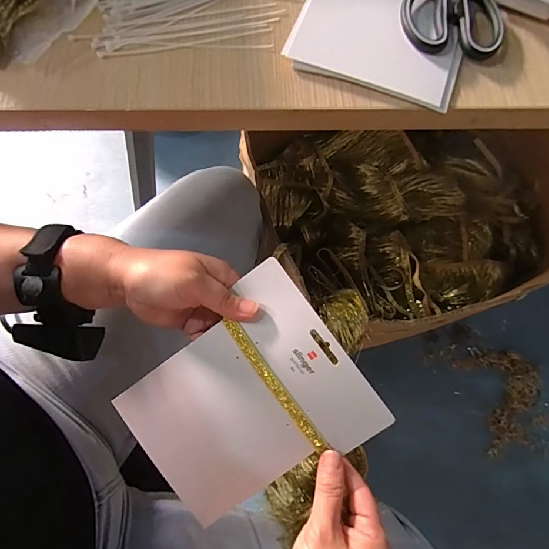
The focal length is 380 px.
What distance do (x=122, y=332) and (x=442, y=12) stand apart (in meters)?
0.433

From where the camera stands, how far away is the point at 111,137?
3.599 ft

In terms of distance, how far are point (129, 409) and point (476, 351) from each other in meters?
0.902

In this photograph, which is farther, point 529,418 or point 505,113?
point 529,418

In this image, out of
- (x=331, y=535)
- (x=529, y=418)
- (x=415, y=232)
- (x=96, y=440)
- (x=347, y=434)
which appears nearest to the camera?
(x=331, y=535)

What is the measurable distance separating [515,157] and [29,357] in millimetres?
847

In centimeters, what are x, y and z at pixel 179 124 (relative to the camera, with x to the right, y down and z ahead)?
(-7.8, -12.3, 31.4)

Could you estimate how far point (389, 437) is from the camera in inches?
37.52

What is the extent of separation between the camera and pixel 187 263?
11.48 inches

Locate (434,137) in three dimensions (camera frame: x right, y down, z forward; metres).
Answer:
(0.326, -0.278, 0.781)

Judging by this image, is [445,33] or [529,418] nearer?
[445,33]

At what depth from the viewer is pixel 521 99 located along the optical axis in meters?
0.316

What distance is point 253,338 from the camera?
30.6 cm

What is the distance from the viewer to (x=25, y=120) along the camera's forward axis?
305mm

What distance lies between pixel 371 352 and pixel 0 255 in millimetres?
880

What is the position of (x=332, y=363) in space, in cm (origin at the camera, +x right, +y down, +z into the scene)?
(4.5, 6.9, 29.8)

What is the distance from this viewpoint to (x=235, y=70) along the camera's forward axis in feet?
1.027

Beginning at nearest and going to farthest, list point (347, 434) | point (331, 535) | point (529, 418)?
1. point (331, 535)
2. point (347, 434)
3. point (529, 418)

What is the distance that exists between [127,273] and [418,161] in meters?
0.620

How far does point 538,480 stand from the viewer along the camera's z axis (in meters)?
0.897

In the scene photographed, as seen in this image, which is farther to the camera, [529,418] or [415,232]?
[529,418]

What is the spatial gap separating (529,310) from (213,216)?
0.929 metres

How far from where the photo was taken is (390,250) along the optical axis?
66.1cm
